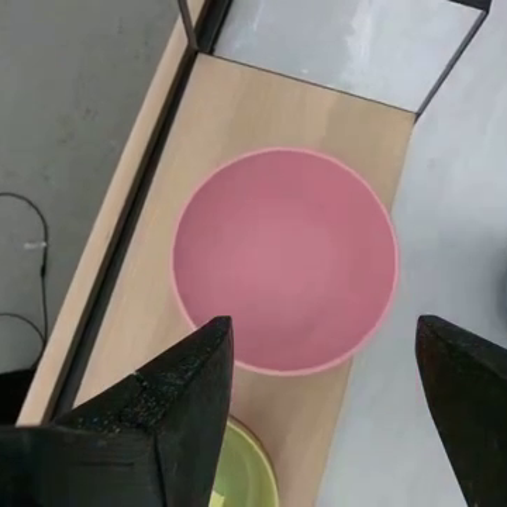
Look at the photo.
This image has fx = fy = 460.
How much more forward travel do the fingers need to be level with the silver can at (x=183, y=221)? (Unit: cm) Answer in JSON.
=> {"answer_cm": null}
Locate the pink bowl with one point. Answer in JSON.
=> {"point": [286, 261]}
